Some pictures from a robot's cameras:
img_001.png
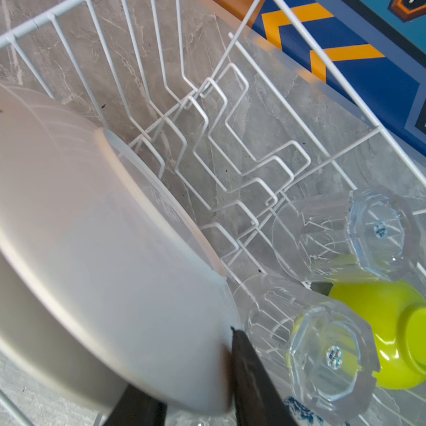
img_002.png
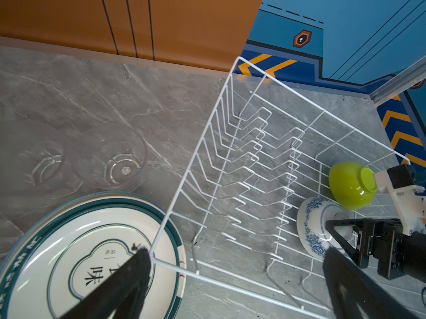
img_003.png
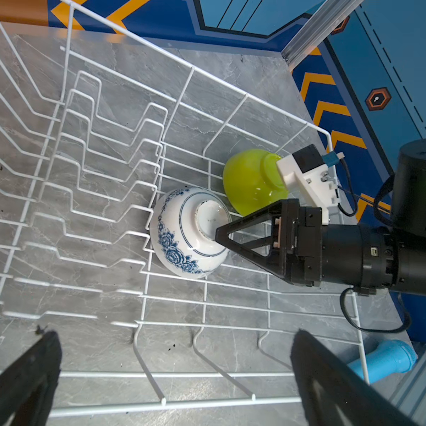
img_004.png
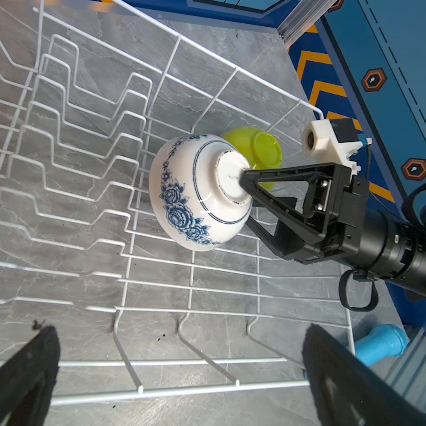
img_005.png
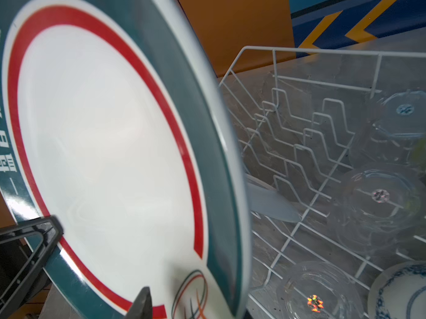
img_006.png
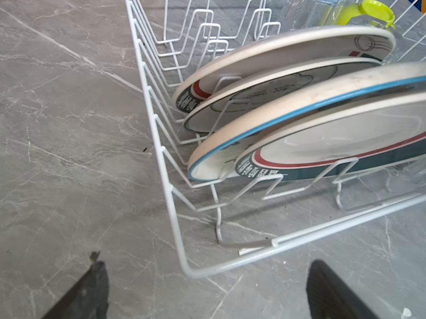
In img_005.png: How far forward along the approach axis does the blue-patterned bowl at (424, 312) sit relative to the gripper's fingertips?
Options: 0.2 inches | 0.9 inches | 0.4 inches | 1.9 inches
1.9 inches
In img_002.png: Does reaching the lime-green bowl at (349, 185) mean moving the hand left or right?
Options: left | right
right
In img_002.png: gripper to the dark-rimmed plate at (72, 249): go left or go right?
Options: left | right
left
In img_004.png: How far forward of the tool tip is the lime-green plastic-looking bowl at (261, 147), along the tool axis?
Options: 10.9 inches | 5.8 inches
10.9 inches
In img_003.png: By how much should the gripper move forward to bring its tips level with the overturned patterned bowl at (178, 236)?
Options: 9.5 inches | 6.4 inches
6.4 inches
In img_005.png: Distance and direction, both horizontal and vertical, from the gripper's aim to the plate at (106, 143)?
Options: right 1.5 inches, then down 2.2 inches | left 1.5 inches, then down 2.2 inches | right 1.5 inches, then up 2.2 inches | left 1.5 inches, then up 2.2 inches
left 1.5 inches, then up 2.2 inches
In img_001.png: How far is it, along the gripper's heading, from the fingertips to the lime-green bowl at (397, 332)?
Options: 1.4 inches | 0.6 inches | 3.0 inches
3.0 inches
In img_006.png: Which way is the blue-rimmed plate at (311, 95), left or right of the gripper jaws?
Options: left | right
right
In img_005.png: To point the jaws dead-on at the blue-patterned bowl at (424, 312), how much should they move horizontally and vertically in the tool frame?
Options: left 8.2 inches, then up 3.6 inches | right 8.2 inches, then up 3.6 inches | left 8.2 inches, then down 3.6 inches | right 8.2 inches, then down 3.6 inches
right 8.2 inches, then down 3.6 inches
